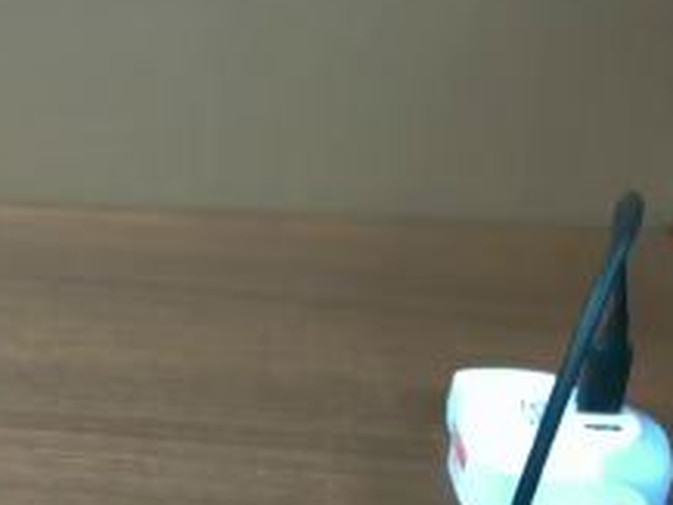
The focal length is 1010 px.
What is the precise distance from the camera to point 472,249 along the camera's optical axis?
2.056 feet

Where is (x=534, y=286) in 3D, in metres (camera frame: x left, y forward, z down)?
(-0.107, 0.592, 0.019)

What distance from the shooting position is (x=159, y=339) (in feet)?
1.628

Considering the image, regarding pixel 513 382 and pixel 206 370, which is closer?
pixel 513 382

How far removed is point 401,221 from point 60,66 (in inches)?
9.21

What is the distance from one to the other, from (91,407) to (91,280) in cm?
12.0

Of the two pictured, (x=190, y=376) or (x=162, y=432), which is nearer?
(x=162, y=432)

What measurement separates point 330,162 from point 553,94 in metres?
0.138

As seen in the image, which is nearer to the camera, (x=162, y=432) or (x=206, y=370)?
(x=162, y=432)

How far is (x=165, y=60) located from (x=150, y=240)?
109 millimetres

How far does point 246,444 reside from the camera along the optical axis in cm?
42.7

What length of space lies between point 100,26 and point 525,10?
0.248m

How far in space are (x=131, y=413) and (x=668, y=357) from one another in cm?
26.9

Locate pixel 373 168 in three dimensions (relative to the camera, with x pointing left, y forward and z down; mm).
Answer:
(-20, 645, -53)

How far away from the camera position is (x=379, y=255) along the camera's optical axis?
1.998ft

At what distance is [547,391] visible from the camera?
43.6 cm

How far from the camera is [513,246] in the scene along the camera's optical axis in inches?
25.08

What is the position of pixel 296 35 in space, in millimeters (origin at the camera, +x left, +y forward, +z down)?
(26, 600, -129)

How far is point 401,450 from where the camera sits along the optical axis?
1.433 ft

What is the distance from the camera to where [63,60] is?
58.8cm

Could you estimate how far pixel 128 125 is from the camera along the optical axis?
0.612 metres
